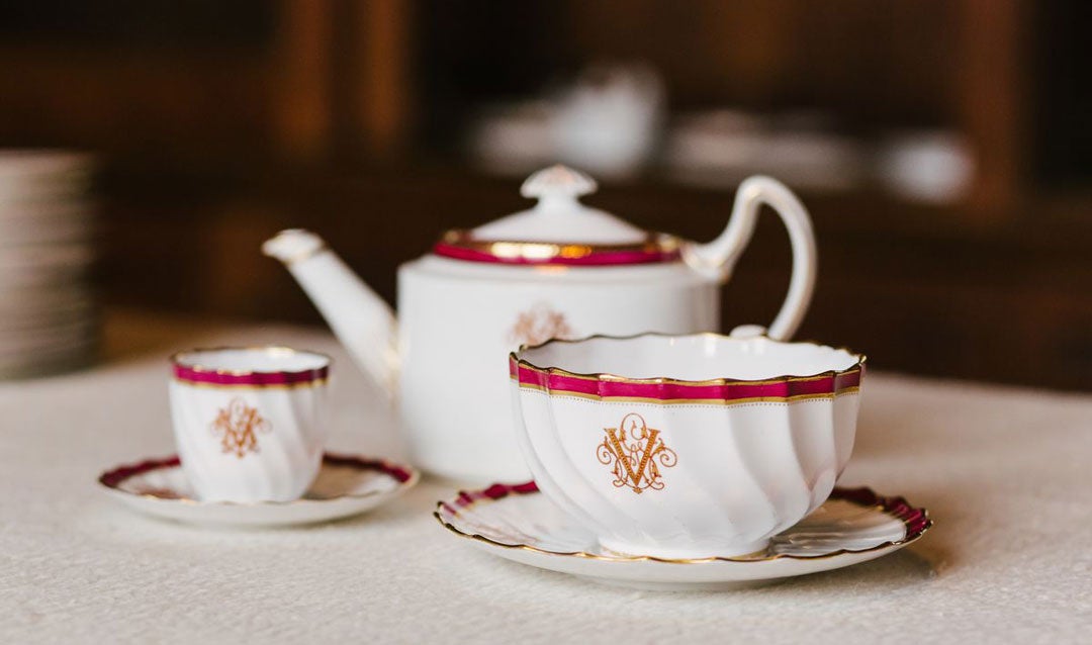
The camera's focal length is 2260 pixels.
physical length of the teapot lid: 0.088 metres.
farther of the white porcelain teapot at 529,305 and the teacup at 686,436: The white porcelain teapot.
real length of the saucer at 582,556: 0.155 metres.
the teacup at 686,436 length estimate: 0.104 metres.
